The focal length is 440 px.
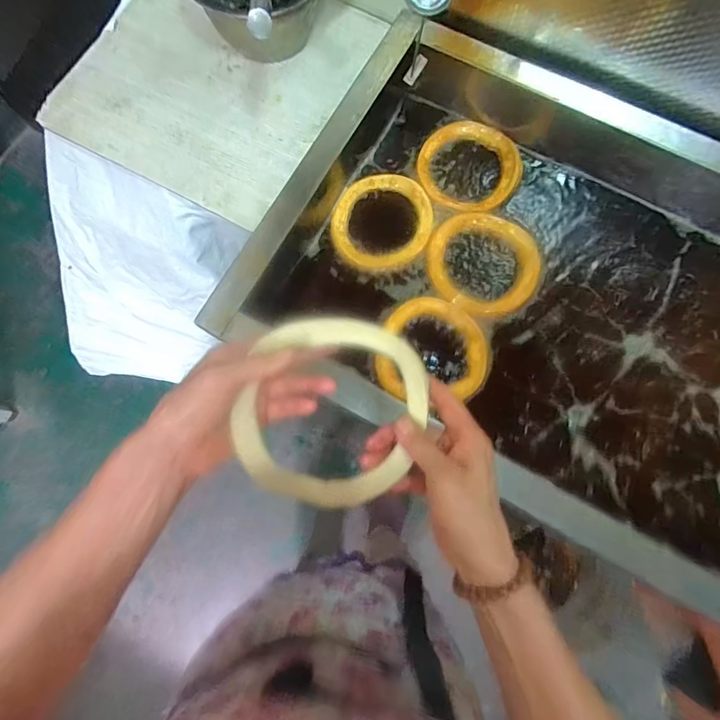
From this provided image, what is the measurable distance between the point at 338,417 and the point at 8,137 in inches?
64.40

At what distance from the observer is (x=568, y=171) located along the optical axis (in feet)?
2.36

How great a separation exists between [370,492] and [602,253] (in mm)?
566

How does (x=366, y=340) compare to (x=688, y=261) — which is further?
(x=688, y=261)

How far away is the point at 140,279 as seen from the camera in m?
0.80

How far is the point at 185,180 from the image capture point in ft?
2.18

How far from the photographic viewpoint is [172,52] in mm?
737

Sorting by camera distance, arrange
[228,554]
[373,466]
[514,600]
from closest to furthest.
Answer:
[514,600], [373,466], [228,554]

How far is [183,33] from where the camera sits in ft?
2.46

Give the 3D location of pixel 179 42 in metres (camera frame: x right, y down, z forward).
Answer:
(-0.303, -0.532, 0.744)

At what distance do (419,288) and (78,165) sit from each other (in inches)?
22.59

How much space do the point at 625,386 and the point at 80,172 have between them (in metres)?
0.89

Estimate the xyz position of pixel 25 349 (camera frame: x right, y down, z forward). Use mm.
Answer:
(-1014, -31, 1347)

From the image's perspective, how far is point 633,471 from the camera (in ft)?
2.00

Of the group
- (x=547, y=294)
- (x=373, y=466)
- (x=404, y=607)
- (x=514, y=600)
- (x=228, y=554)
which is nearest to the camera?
(x=514, y=600)

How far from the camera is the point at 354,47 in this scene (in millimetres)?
717

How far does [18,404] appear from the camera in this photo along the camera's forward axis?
4.285 ft

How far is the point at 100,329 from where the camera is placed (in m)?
0.91

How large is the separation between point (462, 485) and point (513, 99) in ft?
2.18

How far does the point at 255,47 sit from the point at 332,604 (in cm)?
85.2

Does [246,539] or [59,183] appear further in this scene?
[246,539]

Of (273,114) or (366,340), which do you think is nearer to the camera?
(366,340)

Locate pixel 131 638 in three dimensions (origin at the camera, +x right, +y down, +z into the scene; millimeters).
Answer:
(-566, 690, 1099)
